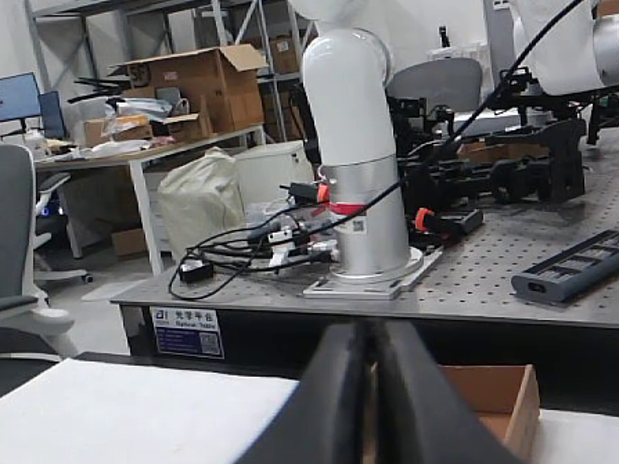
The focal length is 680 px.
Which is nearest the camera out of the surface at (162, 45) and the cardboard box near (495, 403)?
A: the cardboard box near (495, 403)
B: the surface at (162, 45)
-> A: the cardboard box near (495, 403)
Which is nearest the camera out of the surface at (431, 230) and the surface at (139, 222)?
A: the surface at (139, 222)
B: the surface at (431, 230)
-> B: the surface at (431, 230)
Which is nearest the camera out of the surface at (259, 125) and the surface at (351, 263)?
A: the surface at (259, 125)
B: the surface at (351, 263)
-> B: the surface at (351, 263)
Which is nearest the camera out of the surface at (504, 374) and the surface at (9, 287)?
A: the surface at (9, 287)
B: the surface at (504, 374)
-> B: the surface at (504, 374)
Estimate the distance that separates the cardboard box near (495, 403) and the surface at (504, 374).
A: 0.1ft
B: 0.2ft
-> A: 0.1ft
